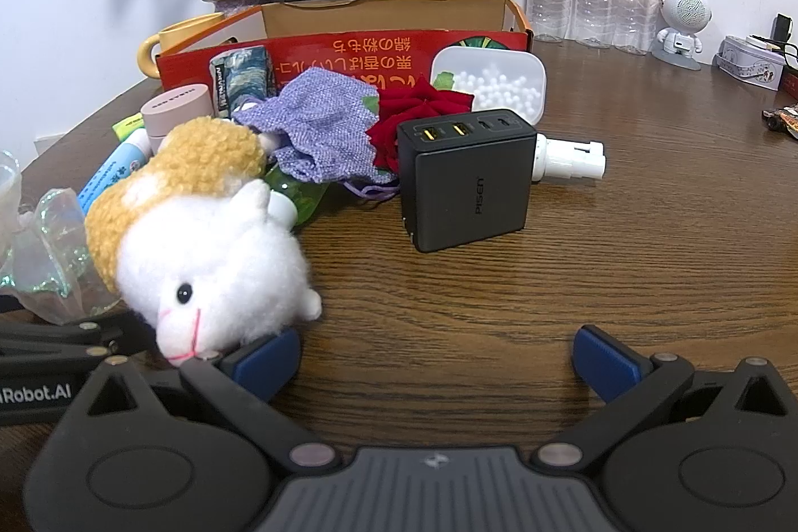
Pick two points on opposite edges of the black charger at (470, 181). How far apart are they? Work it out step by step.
True span ≈ 6.0 cm
Edges: (462, 113), (477, 241)
Apparent span = sqrt((477 - 462)^2 + (241 - 113)^2) = 129 px
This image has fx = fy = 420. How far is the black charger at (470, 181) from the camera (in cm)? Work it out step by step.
Distance = focal length * true span / apparent span = 420 * 6.0 / 129 = 19.5 cm
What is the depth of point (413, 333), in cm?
15.8
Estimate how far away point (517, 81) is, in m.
0.219
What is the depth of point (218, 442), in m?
0.053
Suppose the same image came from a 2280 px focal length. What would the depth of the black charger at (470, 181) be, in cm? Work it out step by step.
Distance = focal length * true span / apparent span = 2280 * 6.0 / 129 = 106.0 cm
